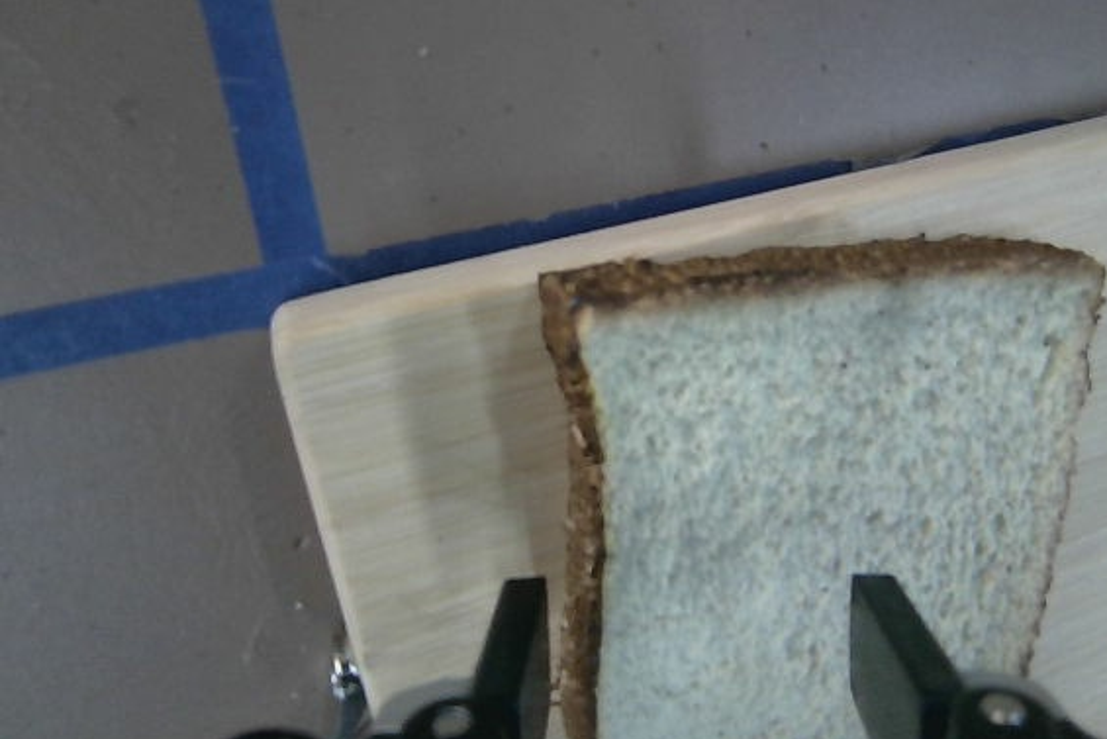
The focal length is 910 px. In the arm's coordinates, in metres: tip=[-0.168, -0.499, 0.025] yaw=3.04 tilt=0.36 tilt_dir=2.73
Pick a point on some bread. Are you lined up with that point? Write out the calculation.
Bread: at (798, 418)
Where the gripper would land: (695, 620)
Offset right in the image ≈ 0.018 m
Offset up in the image ≈ 0.036 m
Image right, in the arm's axes = (cos(yaw), sin(yaw)) = (cos(3.04), sin(3.04)) = (-0.995, 0.101)
Image up, in the arm's axes = (-sin(yaw), cos(yaw)) = (-0.101, -0.995)
Move = offset right · image right + offset up · image up = 0.018 · (-0.995, 0.101) + 0.036 · (-0.101, -0.995) = (-0.022, -0.034) m
Goal = tip + move = (-0.168, -0.499) + (-0.022, -0.034) = (-0.190, -0.533) m
Distance to move = √((-0.022)² + (-0.034)²) = 0.040 m
Lined up (within 0.02 m)? 0.040 ≥ 0.02, so no
